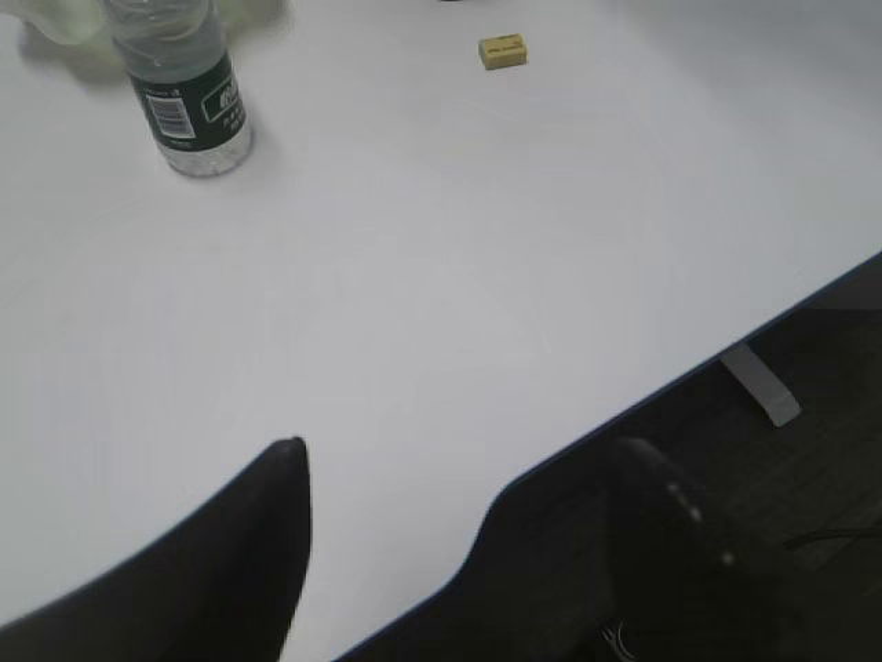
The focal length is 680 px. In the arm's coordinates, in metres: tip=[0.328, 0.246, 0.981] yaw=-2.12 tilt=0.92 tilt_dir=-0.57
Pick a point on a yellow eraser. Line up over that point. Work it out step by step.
Yellow eraser: at (500, 51)
Spot straight below the gripper: (430, 636)
Offset right in the picture ≈ 0.043 m
Offset up in the picture ≈ 0.384 m
Picture right, in the arm's axes = (cos(yaw), sin(yaw)) = (cos(-2.12), sin(-2.12)) = (-0.522, -0.853)
Picture up, in the arm's axes = (-sin(yaw), cos(yaw)) = (0.853, -0.522)
Move = offset right × picture right + offset up × picture up = 0.043 × (-0.522, -0.853) + 0.384 × (0.853, -0.522) = (0.305, -0.237) m
Goal = tip + move = (0.328, 0.246) + (0.305, -0.237) = (0.633, 0.009) m
Distance to move = √(0.305² + (-0.237)²) = 0.386 m
Already lined up (within 0.02 m)? 0.386 ≥ 0.02, so no
